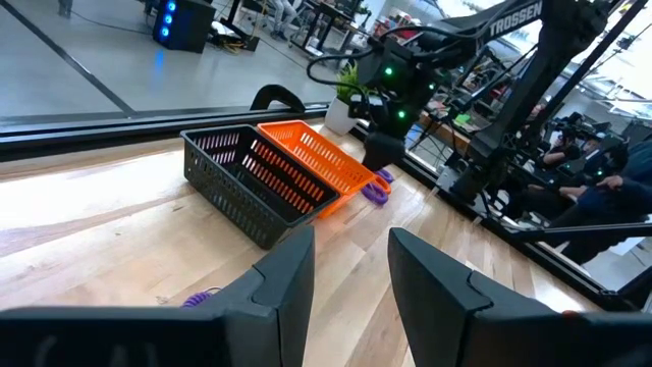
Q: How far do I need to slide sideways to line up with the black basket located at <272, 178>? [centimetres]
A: Left 8.3 centimetres
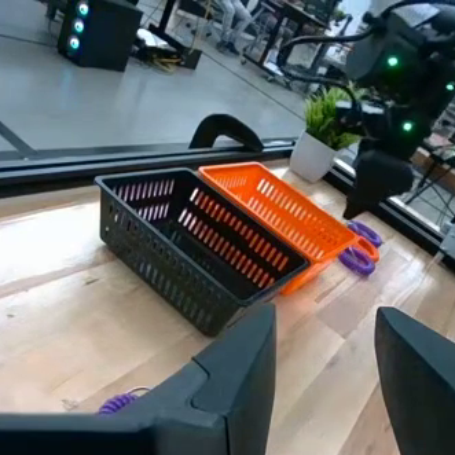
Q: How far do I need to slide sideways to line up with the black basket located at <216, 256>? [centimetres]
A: Left 8.6 centimetres
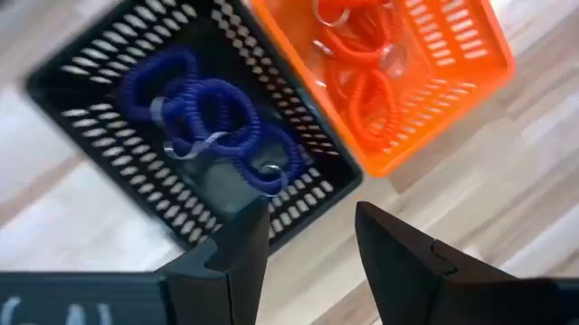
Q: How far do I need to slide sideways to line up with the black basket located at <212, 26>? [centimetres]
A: Left 6.3 centimetres
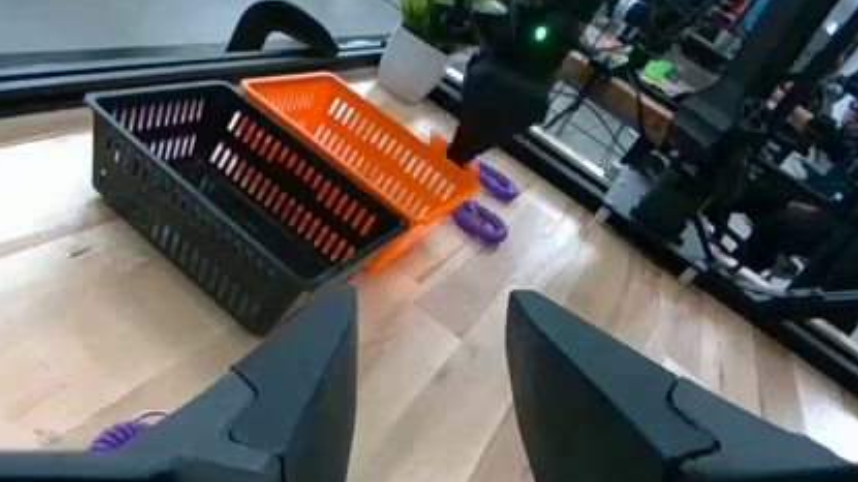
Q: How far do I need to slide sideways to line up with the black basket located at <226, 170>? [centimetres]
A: Left 11.4 centimetres
